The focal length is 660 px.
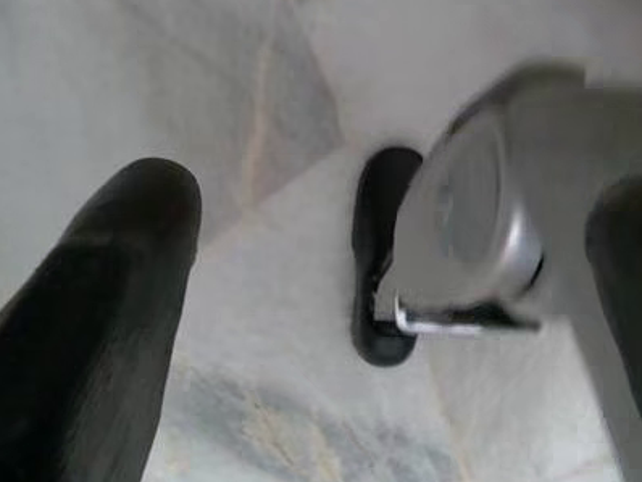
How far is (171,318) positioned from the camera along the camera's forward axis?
0.309ft

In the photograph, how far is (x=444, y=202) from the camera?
0.287 metres

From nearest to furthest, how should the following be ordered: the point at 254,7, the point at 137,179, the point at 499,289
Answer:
1. the point at 137,179
2. the point at 499,289
3. the point at 254,7

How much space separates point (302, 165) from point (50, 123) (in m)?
0.230

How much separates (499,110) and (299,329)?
0.399 meters

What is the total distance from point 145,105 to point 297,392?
29.6 centimetres

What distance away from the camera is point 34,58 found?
58.9 centimetres

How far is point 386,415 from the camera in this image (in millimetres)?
622

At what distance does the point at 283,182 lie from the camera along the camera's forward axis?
60.0cm

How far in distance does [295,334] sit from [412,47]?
0.933 ft

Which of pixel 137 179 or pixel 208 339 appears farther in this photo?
pixel 208 339

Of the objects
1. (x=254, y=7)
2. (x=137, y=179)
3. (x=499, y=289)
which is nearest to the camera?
(x=137, y=179)

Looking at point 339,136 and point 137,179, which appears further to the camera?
point 339,136

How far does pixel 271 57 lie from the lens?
58.8cm

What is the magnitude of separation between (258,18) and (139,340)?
553 mm

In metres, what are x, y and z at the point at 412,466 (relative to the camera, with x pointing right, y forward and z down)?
(0.086, 0.627, 0.210)

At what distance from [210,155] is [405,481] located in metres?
0.352

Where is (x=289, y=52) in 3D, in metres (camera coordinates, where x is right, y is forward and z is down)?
(-0.029, 0.588, -0.172)

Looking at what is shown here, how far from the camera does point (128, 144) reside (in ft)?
1.959

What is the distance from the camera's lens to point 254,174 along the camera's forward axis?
59.9 cm

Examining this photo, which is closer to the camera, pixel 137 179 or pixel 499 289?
pixel 137 179

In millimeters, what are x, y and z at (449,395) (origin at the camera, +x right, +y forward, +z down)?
(120, 620, 143)

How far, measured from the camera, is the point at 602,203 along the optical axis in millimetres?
98
